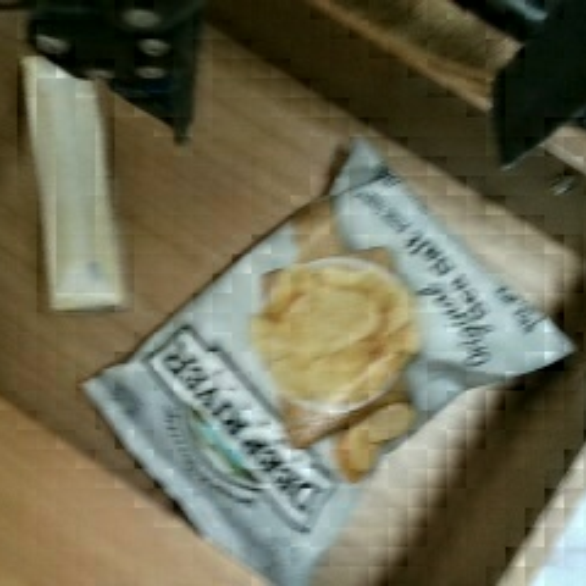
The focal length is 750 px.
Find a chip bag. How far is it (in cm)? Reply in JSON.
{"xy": [357, 323], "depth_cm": 31.5}
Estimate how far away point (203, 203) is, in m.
0.368
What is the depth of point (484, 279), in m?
0.316
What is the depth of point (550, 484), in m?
0.282
